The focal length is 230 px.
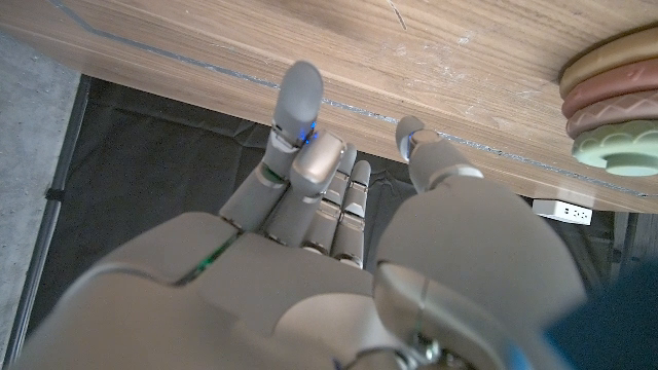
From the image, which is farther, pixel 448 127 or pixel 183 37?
pixel 448 127

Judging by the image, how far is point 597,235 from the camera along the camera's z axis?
73.9 cm

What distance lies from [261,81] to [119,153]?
45.6 centimetres

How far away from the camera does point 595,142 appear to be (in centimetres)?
16.8

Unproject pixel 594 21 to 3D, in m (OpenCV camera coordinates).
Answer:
(0.173, -0.105, 0.152)

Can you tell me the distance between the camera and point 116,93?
0.547 metres

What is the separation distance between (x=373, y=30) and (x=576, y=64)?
0.530 feet

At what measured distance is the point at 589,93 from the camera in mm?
171

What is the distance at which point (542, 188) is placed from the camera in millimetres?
592

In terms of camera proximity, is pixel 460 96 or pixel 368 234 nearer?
pixel 460 96

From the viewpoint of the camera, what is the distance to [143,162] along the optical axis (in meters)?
0.558

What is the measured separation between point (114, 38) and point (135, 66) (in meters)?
0.090

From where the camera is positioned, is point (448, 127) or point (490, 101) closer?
point (490, 101)

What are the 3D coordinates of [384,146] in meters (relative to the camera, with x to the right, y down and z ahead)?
(0.120, -0.101, 0.539)

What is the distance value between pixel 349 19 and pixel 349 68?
0.228ft

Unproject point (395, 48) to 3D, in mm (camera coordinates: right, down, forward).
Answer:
(59, -127, 219)

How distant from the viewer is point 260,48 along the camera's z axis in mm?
269

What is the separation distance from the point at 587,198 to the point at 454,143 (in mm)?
479

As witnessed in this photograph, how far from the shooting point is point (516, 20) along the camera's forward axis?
0.163 m

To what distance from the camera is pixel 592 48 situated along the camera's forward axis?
172 mm

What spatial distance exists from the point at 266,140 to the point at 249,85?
0.723 ft

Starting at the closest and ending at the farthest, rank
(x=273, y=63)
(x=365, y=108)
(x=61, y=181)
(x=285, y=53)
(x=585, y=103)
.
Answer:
(x=585, y=103), (x=285, y=53), (x=273, y=63), (x=365, y=108), (x=61, y=181)

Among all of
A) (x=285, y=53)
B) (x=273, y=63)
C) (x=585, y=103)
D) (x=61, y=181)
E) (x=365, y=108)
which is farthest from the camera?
(x=61, y=181)
